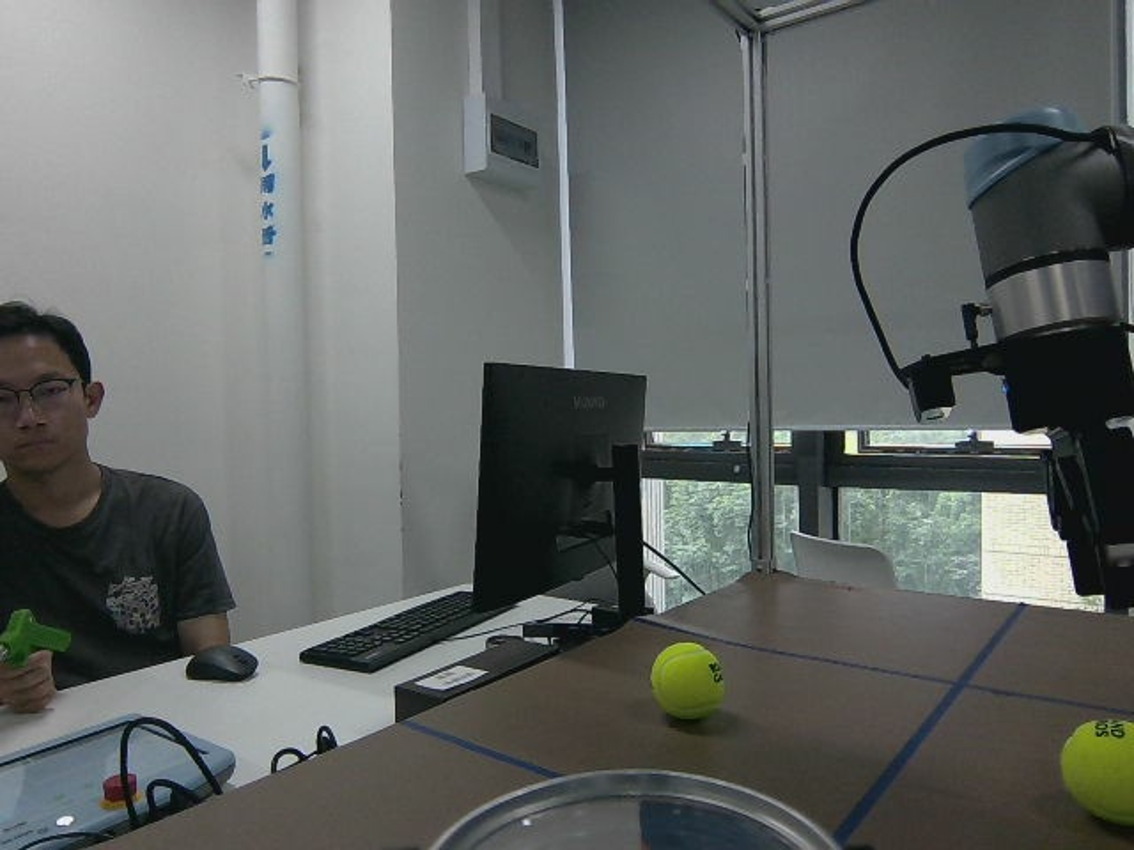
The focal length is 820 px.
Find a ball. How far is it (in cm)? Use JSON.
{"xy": [686, 677], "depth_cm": 73.5}
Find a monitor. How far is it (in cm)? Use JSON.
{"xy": [560, 429], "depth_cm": 118.3}
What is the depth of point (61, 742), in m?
0.919
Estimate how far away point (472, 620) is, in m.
1.465
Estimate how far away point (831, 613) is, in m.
1.102
